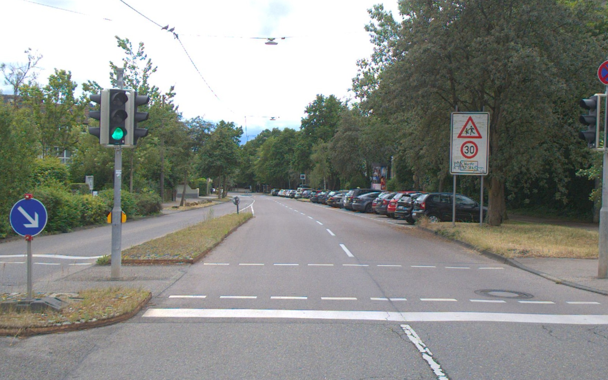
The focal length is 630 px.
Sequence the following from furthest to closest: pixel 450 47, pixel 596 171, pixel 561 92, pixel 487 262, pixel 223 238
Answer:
pixel 561 92 > pixel 450 47 > pixel 223 238 > pixel 596 171 > pixel 487 262

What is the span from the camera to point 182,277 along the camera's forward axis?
10.8 meters

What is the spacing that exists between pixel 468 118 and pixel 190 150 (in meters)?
29.5

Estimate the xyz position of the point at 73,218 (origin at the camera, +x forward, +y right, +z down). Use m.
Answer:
(21.79, -7.91, 0.94)

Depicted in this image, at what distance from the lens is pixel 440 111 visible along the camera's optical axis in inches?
933

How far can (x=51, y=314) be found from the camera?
22.6ft

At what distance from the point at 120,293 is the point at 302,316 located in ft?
8.34

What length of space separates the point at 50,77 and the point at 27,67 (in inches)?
93.0

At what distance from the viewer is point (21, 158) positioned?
56.1 feet

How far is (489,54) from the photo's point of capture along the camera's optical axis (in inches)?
741

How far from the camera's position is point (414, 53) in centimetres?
2023

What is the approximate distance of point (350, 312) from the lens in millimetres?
7723

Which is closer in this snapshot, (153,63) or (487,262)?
(487,262)

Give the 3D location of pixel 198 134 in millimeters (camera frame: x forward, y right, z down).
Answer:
(47062, -7875, -3974)

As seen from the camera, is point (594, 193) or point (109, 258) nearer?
point (109, 258)

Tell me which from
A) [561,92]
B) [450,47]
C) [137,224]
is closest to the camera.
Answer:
[450,47]

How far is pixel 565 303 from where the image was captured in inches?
346

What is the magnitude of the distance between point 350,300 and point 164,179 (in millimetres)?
48748

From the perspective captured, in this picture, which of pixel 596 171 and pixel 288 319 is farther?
pixel 596 171

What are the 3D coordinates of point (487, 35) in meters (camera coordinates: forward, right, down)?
(19.86, 5.83, -4.67)

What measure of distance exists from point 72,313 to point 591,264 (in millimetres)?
9841

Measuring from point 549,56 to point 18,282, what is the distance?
17.3 meters

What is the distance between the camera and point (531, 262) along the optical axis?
13.1 meters
